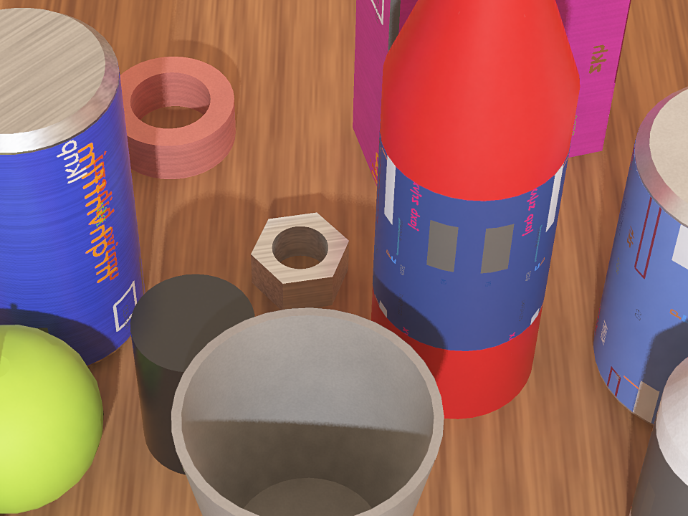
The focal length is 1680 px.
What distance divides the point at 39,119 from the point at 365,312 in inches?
6.37

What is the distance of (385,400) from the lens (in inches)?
21.04

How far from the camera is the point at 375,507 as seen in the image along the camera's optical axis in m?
0.480

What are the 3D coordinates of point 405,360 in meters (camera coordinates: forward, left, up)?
(0.517, -0.019, -0.032)

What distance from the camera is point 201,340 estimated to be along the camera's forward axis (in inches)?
21.27

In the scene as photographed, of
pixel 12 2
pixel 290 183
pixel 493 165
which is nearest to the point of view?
pixel 493 165

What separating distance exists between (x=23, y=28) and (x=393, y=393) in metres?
0.168

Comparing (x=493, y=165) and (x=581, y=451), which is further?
(x=581, y=451)

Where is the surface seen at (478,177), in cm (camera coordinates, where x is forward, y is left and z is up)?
(50.0, -4.0, 2.4)

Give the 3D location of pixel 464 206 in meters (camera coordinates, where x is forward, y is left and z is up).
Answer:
(0.510, -0.036, 0.016)

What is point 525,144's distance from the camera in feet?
1.615

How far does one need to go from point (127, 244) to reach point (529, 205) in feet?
0.482

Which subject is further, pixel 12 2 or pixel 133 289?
pixel 12 2

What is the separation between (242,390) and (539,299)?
0.351 feet

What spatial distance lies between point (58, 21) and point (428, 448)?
0.185 metres

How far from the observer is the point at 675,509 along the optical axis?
1.680 ft

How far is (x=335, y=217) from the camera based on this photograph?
65.6 centimetres

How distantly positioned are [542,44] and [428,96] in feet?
0.118

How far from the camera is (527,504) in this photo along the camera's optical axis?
0.573m

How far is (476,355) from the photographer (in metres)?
0.568

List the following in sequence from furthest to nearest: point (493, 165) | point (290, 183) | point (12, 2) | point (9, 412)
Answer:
point (12, 2) → point (290, 183) → point (9, 412) → point (493, 165)

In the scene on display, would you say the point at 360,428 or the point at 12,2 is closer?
the point at 360,428

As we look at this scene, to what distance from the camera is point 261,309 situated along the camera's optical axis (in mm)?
626
